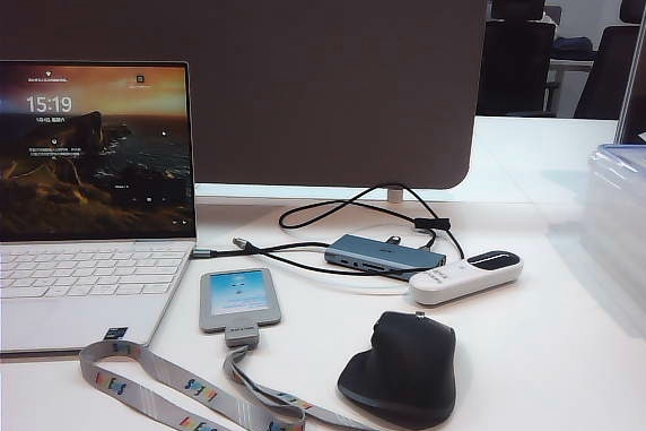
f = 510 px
spatial distance the mouse at (401,367) to the grey-blue hub at (383,256): 8.3 inches
breadth of the mouse: 2.6 inches
camera proximity the charger plug vs the mouse: the mouse
camera-to-grey-blue hub distance: 21.1 inches
